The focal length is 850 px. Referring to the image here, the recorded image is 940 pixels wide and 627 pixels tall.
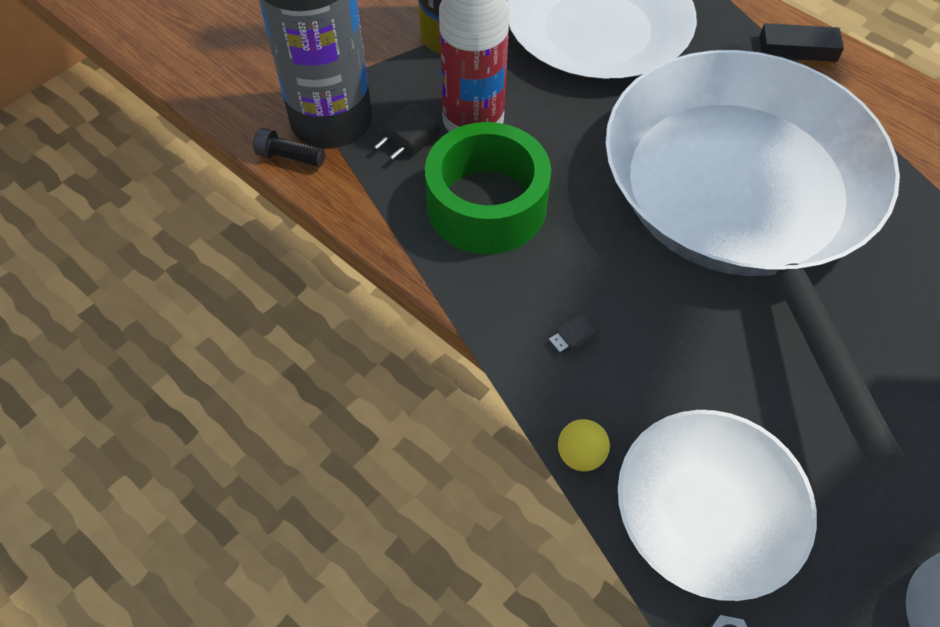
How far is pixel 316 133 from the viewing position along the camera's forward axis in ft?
2.46

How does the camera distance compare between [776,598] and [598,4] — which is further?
[598,4]

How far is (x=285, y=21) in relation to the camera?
0.65m

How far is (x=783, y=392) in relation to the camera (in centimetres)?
64.1

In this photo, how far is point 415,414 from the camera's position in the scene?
4.885 ft

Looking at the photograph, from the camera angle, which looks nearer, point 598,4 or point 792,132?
point 792,132

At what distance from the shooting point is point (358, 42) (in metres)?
0.70

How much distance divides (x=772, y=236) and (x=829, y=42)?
0.24 meters

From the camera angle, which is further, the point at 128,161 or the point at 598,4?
the point at 128,161

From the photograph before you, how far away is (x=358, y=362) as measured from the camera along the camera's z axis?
154.2 centimetres

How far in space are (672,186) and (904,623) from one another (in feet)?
1.24

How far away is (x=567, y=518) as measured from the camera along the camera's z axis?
139.3 cm

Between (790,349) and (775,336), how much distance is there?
0.01m

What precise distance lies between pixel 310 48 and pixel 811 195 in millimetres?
439

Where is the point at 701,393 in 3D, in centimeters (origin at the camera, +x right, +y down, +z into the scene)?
(17.4, 6.0, 64.1)

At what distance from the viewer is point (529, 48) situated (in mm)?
801

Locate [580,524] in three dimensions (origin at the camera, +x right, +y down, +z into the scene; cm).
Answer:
(18.0, 34.4, 138.8)
